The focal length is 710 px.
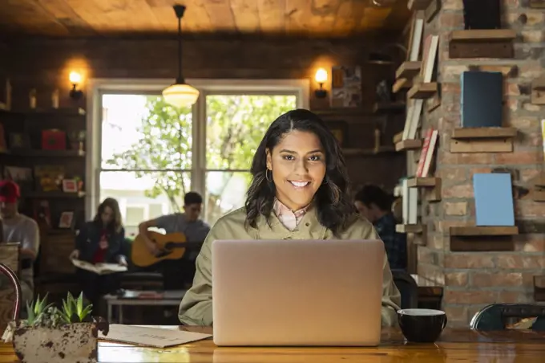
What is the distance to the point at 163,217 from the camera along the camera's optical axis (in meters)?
6.47

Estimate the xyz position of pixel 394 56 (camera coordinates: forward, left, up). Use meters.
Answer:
(6.75, -1.15, 1.18)

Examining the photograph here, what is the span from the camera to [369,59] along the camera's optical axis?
645 cm

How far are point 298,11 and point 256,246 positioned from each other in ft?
15.9

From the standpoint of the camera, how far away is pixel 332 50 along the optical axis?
6.85 meters

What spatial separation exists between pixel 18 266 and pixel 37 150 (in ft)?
8.66

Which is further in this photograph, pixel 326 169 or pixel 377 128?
pixel 377 128

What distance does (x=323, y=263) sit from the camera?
1372 millimetres

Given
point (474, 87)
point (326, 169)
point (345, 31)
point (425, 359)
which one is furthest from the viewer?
point (345, 31)

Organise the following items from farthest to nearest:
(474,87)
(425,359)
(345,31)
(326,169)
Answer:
(345,31), (474,87), (326,169), (425,359)

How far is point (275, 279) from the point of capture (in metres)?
1.37

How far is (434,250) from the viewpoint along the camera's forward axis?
131 inches

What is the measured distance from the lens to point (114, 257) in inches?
247

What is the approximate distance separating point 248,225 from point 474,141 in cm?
143

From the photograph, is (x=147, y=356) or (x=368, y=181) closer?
(x=147, y=356)

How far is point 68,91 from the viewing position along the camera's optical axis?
22.7 ft

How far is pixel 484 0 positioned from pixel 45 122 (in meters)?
4.90

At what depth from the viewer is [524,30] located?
3.15 metres

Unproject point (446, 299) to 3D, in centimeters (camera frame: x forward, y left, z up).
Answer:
(314, -77, -52)

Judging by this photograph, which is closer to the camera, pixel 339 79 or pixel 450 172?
pixel 450 172

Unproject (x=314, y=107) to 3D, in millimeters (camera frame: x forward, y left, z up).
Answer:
(6805, -401, 706)

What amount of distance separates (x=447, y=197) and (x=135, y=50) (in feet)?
14.8

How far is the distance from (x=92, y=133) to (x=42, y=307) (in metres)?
5.78
